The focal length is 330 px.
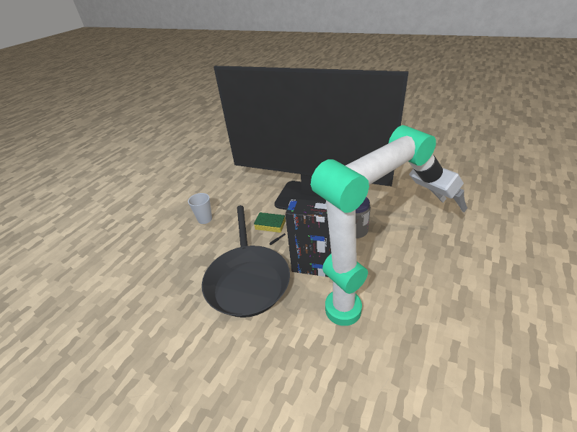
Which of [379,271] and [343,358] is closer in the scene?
[343,358]

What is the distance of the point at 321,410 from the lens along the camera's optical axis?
2.225ft

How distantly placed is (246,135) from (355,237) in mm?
636

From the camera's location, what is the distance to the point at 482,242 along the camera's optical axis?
993 millimetres

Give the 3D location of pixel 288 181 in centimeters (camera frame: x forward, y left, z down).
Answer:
(130.0, -0.1, -13.4)

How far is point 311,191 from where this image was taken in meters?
1.206

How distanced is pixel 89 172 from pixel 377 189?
4.134 feet

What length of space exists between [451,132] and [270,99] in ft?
3.078

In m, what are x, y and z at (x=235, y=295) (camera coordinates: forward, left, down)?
(0.911, 0.145, 0.218)

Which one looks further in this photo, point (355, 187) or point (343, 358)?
point (343, 358)

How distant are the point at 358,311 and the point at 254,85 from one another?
71.2 centimetres

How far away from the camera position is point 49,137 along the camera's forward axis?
6.023 ft

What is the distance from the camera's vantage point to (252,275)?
37.82 inches

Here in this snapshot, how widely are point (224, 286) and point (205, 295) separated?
78 mm

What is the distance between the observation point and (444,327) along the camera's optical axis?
2.611ft

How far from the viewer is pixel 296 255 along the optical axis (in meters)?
0.911

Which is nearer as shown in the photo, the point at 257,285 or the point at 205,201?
the point at 257,285

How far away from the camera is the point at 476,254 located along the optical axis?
37.75 inches

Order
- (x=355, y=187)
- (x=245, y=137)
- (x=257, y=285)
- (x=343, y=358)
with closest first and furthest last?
(x=355, y=187) < (x=343, y=358) < (x=257, y=285) < (x=245, y=137)

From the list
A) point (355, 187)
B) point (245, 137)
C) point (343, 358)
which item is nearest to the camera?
point (355, 187)

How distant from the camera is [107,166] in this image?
1529mm

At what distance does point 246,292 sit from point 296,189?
1.585 feet

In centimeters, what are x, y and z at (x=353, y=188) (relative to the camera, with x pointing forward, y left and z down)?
(54.9, -10.7, -4.6)
